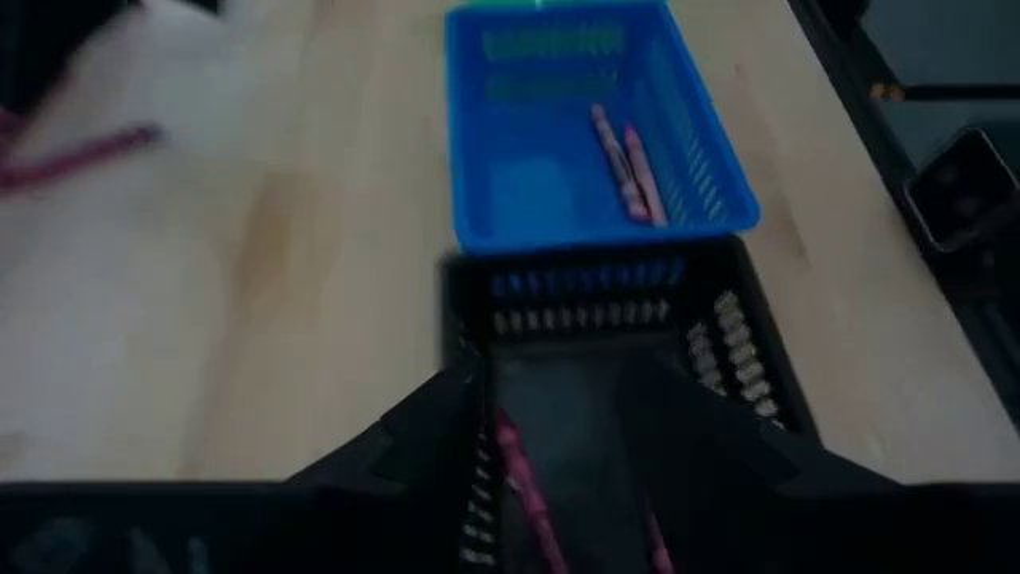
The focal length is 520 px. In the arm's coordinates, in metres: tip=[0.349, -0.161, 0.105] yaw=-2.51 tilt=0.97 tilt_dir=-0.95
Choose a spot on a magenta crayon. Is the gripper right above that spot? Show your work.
Magenta crayon: pixel (518, 469)
Where the gripper would land: (542, 497)
Gap right in the image ≈ -0.009 m
Gap up in the image ≈ 0.010 m
Image right, in the arm's axes = (cos(yaw), sin(yaw)) = (cos(-2.51), sin(-2.51)) = (-0.807, -0.590)
Image up, in the arm's axes = (-sin(yaw), cos(yaw)) = (0.590, -0.807)
Move = gap right × image right + gap up × image up = -0.009 × (-0.807, -0.590) + 0.010 × (0.590, -0.807) = (0.013, -0.003) m
Goal = tip + move = (0.349, -0.161) + (0.013, -0.003) = (0.362, -0.164) m
Distance to move = √(0.013² + (-0.003)²) = 0.013 m
Lined up (within 0.02 m)? 0.013 < 0.02, so yes
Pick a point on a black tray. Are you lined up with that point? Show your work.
Black tray: pixel (733, 351)
Where the gripper would land: (542, 497)
Gap right in the image ≈ 0.069 m
Gap up in the image ≈ 0.041 m
Image right, in the arm's axes = (cos(yaw), sin(yaw)) = (cos(-2.51), sin(-2.51)) = (-0.807, -0.590)
Image up, in the arm's axes = (-sin(yaw), cos(yaw)) = (0.590, -0.807)
Move = gap right × image right + gap up × image up = 0.069 × (-0.807, -0.590) + 0.041 × (0.590, -0.807) = (-0.031, -0.074) m
Goal = tip + move = (0.349, -0.161) + (-0.031, -0.074) = (0.318, -0.235) m
Distance to move = √((-0.031)² + (-0.074)²) = 0.080 m
Lined up (within 0.02 m)? 0.080 ≥ 0.02, so no
